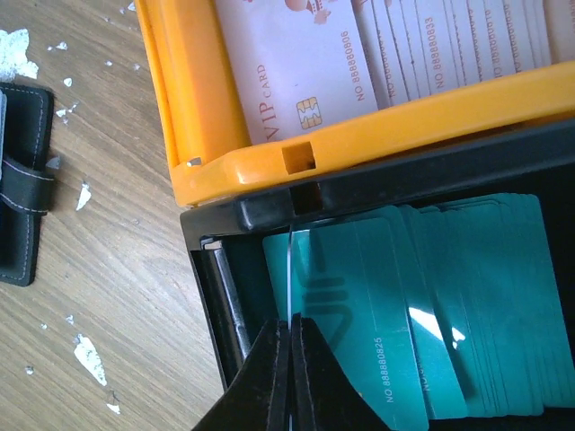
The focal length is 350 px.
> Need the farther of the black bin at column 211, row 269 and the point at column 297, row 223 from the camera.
It's the black bin at column 211, row 269.
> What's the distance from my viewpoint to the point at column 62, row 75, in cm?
I'd say 17.7 cm.
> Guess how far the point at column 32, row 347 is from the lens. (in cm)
It's about 19.4 cm away.
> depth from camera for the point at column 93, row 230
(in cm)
The depth is 18.1 cm.
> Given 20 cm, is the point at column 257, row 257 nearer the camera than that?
Yes
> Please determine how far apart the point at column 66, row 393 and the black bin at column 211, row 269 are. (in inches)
Around 5.5 in, point to point.
